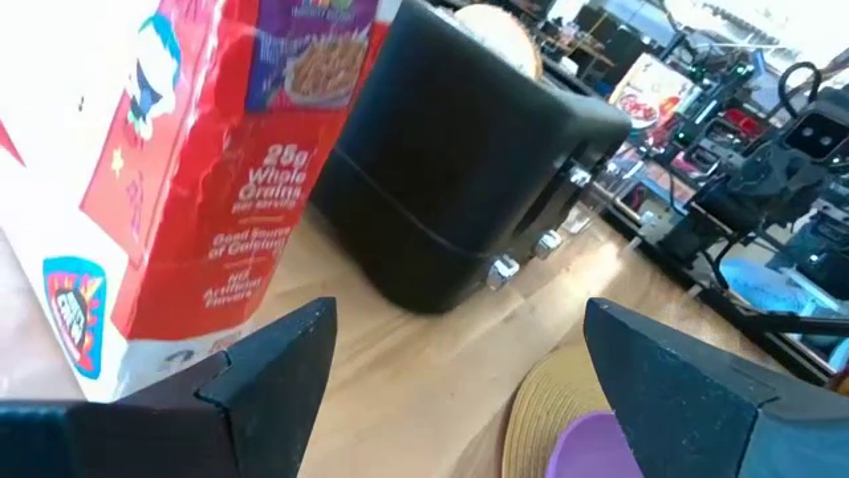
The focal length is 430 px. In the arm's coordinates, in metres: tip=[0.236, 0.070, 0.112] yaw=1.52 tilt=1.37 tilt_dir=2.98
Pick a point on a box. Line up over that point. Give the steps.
Box: at (200, 174)
Where the gripper would land: below the image
Error right in the image ≈ -0.075 m
Error up in the image ≈ 0.021 m
Image right, in the arm's axes = (cos(yaw), sin(yaw)) = (cos(1.52), sin(1.52)) = (0.051, 0.999)
Image up, in the arm's axes = (-sin(yaw), cos(yaw)) = (-0.999, 0.051)
Move = error right * image right + error up * image up = -0.075 * (0.051, 0.999) + 0.021 * (-0.999, 0.051) = (-0.025, -0.074) m
New position = tip + move = (0.236, 0.070) + (-0.025, -0.074) = (0.211, -0.004) m
Distance to move = sqrt((-0.025)^2 + (-0.074)^2) = 0.078 m
Lined up already (within 0.02 m)? 0.078 >= 0.02, so no
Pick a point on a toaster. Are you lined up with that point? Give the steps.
Toaster: at (464, 159)
Where the gripper would land: below the image
Error right in the image ≈ 0.020 m
Error up in the image ≈ 0.157 m
Image right, in the arm's axes = (cos(yaw), sin(yaw)) = (cos(1.52), sin(1.52)) = (0.051, 0.999)
Image up, in the arm's axes = (-sin(yaw), cos(yaw)) = (-0.999, 0.051)
Move = error right * image right + error up * image up = 0.020 * (0.051, 0.999) + 0.157 * (-0.999, 0.051) = (-0.156, 0.028) m
New position = tip + move = (0.236, 0.070) + (-0.156, 0.028) = (0.080, 0.098) m
Distance to move = sqrt((-0.156)^2 + 0.028^2) = 0.158 m
Lined up (within 0.02 m)? 0.158 >= 0.02, so no
